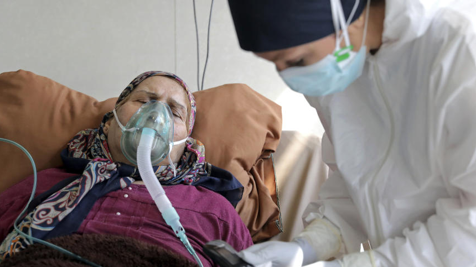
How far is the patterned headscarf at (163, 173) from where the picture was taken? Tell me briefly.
The depth is 1.48 m.
